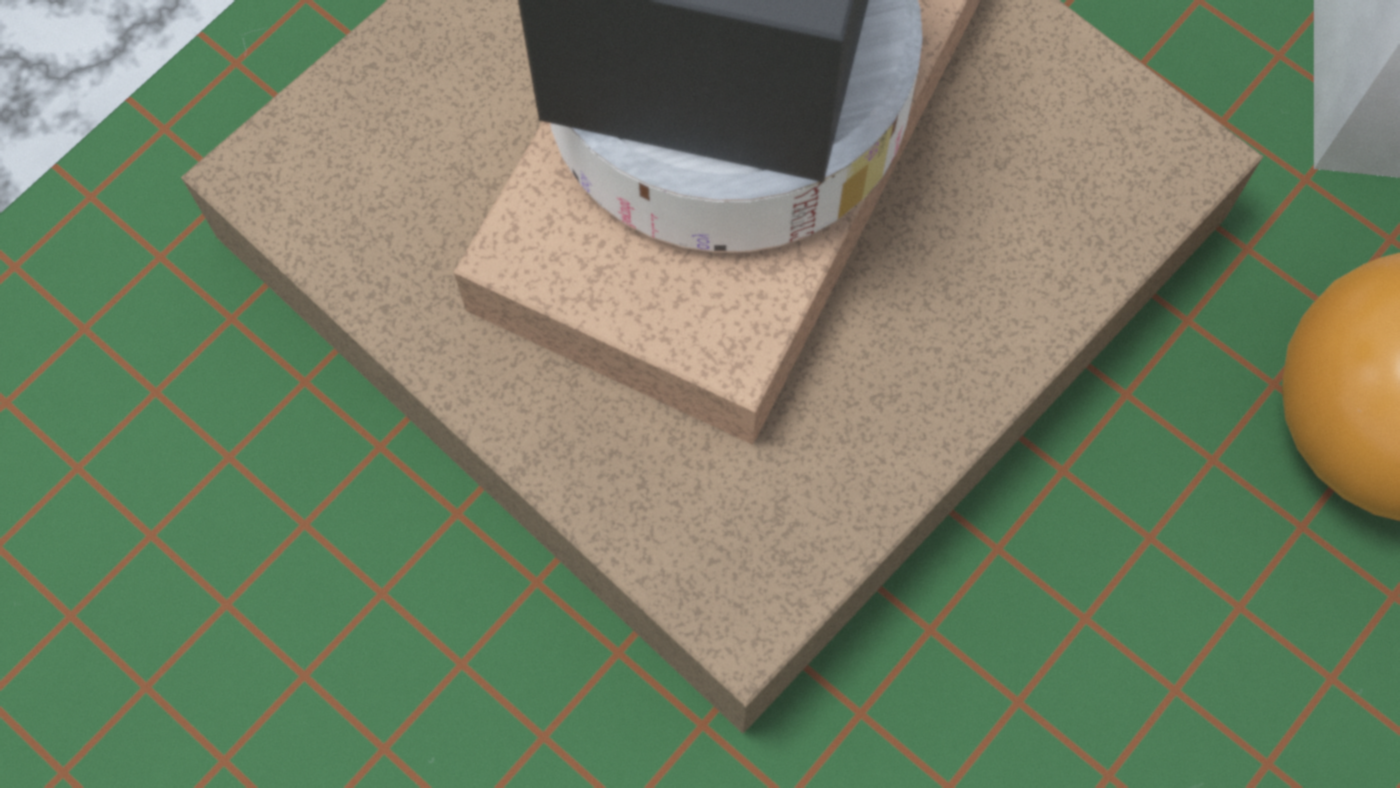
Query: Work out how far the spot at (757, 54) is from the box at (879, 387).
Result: It comes to 11.3 centimetres.
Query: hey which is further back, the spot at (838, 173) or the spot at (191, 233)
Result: Looks like the spot at (191, 233).
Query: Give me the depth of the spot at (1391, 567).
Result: Somewhere near 45.1 centimetres.
